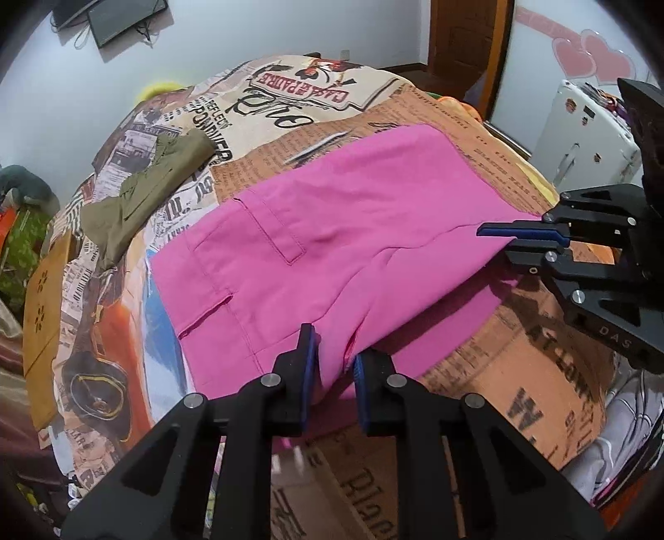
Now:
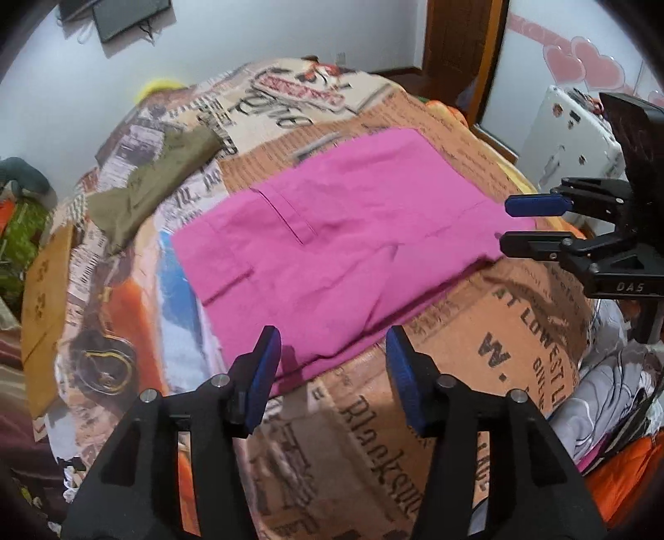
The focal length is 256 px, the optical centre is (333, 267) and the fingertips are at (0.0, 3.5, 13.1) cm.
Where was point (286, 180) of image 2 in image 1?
[271, 188]
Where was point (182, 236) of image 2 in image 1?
[161, 256]
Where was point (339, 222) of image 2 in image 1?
[330, 234]
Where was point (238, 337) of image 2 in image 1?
[216, 380]
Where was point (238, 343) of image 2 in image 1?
[215, 386]
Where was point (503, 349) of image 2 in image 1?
[536, 407]
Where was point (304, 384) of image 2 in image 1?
[299, 448]
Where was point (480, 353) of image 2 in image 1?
[510, 415]
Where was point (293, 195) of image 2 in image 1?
[280, 204]
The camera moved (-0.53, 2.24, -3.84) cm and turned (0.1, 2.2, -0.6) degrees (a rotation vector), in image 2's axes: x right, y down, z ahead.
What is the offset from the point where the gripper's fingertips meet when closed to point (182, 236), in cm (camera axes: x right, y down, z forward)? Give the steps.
In image 1: (161, 256)
Lens distortion: too large to triangulate
Depth ≈ 20.9 cm
Right of the camera ≈ -14.2 cm
Down from the camera ≈ -2.9 cm
From the fingertips = (right, down, depth) - fingertips = (-14.2, -2.9, 20.9) - (0.0, 3.5, 13.1) = (-14.2, -6.4, 7.8) cm
Between the fingers? no
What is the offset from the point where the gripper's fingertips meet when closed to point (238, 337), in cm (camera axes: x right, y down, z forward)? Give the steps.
In image 1: (216, 380)
Lens distortion: too large to triangulate
Depth ≈ 16.3 cm
Right of the camera ≈ -6.5 cm
Down from the camera ≈ 4.8 cm
From the fingertips = (right, down, depth) - fingertips = (-6.5, 4.8, 16.3) - (0.0, 3.5, 13.1) = (-6.5, 1.3, 3.2) cm
Between the fingers? no
